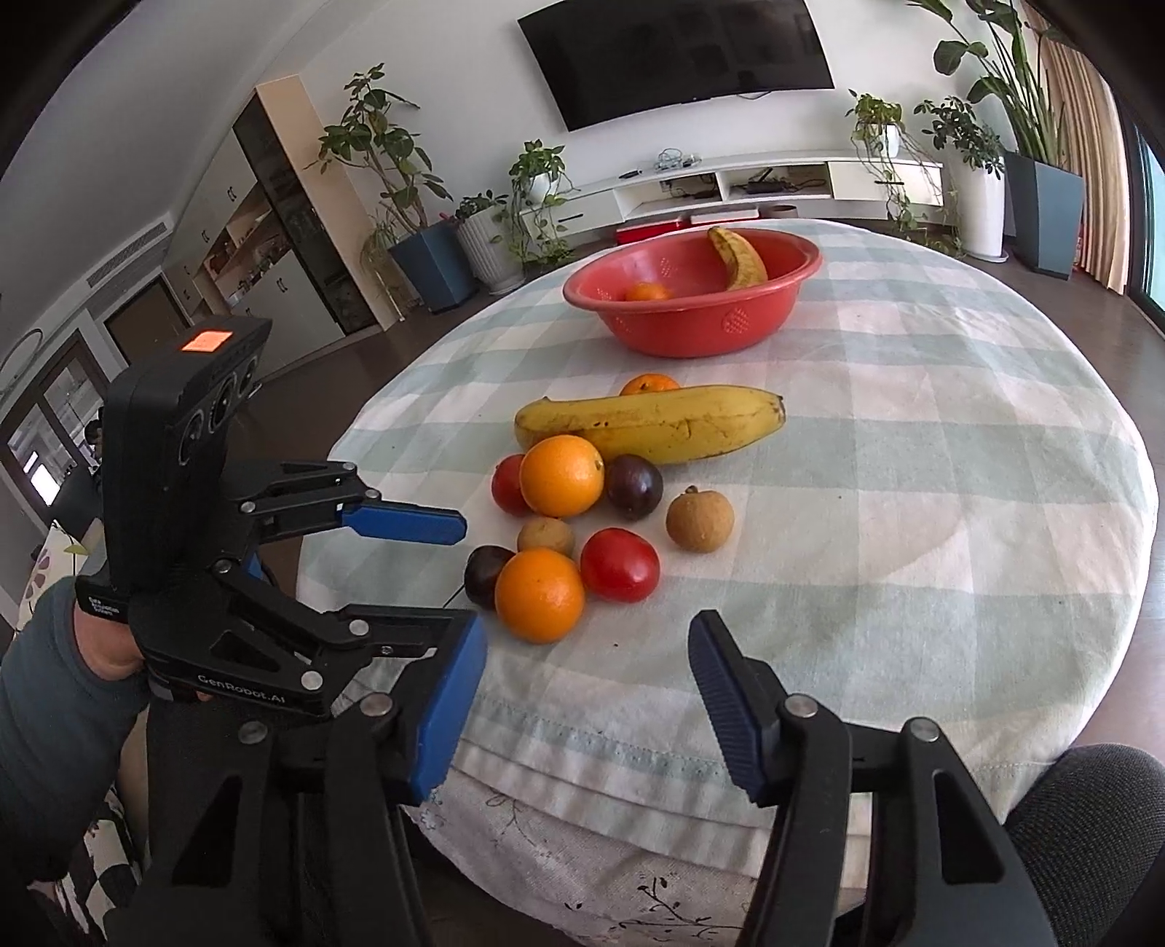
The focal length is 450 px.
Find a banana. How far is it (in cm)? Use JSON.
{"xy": [697, 422], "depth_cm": 18.8}
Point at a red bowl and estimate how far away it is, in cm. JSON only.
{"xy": [701, 320], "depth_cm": 24.0}
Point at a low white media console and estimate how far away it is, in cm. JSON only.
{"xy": [827, 182], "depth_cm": 132.0}
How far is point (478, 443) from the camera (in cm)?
30.7
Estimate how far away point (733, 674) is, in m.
0.083
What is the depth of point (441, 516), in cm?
20.1
